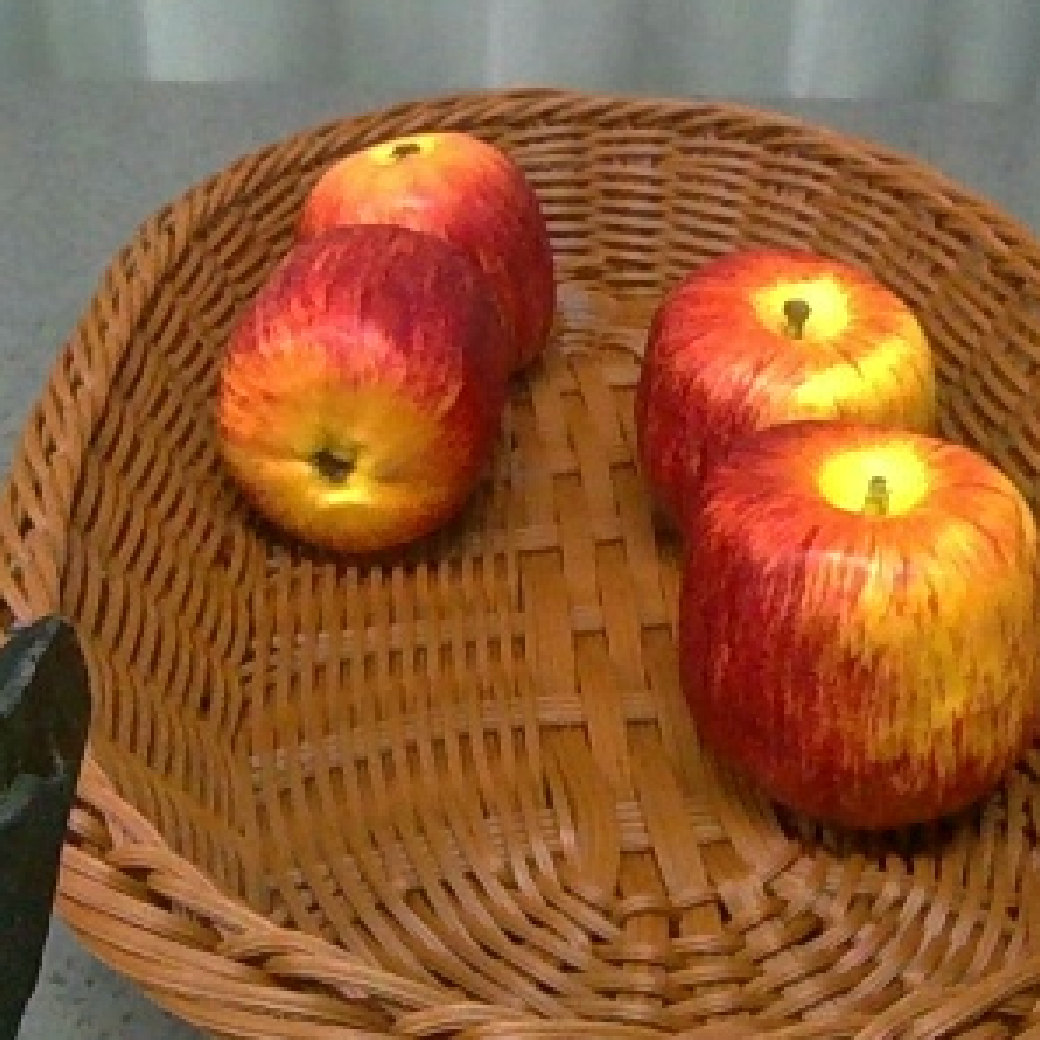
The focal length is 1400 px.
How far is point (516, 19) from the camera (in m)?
0.635
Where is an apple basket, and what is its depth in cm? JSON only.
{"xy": [411, 835], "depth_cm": 26.0}
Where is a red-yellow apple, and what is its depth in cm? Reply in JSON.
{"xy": [863, 625], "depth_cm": 22.9}
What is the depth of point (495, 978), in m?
0.234
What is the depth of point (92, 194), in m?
0.540
